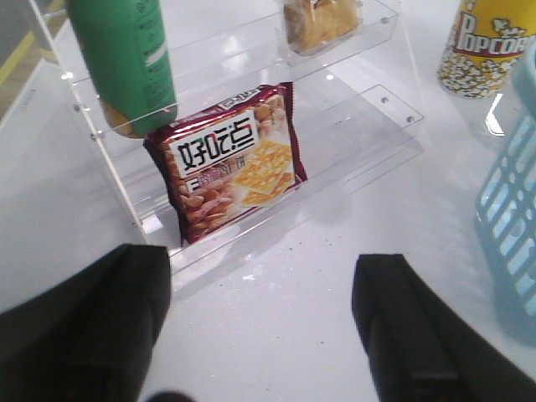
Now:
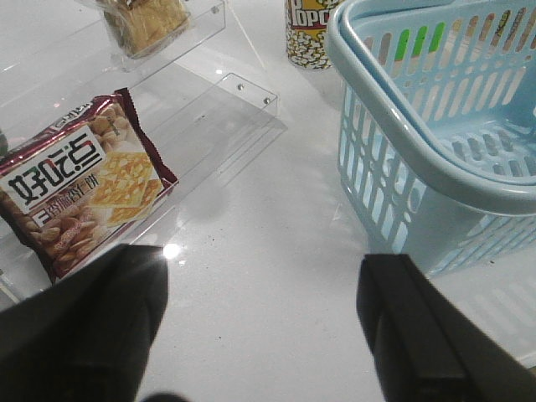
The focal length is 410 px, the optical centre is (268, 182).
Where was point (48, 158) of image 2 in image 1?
[214, 133]
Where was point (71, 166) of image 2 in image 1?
[229, 144]
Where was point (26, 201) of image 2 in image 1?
[186, 167]
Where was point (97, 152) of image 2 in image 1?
[252, 136]
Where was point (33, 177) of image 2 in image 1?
[198, 147]
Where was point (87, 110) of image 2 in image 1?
[254, 96]
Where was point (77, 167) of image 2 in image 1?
[233, 147]
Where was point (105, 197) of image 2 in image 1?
[246, 179]
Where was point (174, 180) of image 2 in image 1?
[305, 178]
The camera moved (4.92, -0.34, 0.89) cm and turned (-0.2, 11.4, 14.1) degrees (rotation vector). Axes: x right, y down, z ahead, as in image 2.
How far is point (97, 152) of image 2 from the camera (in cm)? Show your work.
Match in image 1: (252, 136)
Lens distortion: small
With the camera's turn undone = (252, 136) rotated by (0.2, -11.4, -14.1) degrees = (158, 149)
Parallax in x = 158 − 97 = 61 px
Pixels from centre = 158 − 268 = -110 px
Depth = (focal length × move right − pixels from centre × move ahead) ÷ parallax = (410 × 4.92 − (-110) × 0.89) ÷ 61 = (2017.2 − (-97.9)) ÷ 61 = 2115.1 ÷ 61 = 34.7 cm
